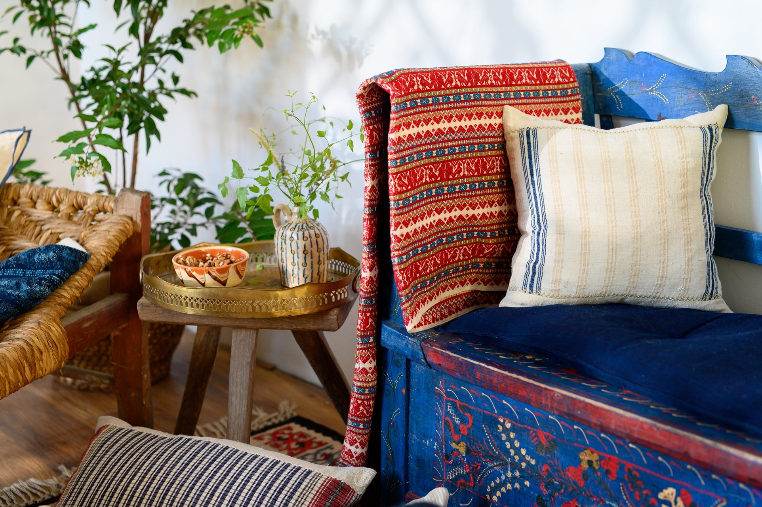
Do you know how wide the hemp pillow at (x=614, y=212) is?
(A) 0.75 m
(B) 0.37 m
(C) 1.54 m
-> B
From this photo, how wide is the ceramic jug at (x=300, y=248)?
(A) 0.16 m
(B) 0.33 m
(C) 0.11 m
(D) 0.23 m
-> C
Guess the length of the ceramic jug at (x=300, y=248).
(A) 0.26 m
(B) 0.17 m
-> B
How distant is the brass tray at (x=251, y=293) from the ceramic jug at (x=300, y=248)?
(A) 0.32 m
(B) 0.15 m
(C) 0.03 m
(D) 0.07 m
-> B
